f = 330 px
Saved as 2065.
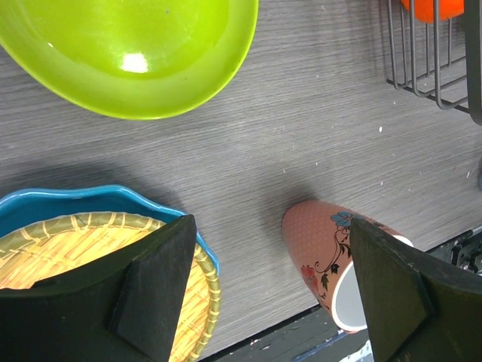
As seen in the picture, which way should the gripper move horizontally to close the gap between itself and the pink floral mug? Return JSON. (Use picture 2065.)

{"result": "right"}

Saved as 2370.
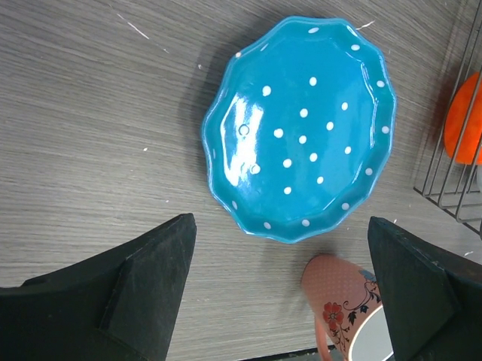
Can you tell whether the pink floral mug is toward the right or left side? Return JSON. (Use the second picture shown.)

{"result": "right"}

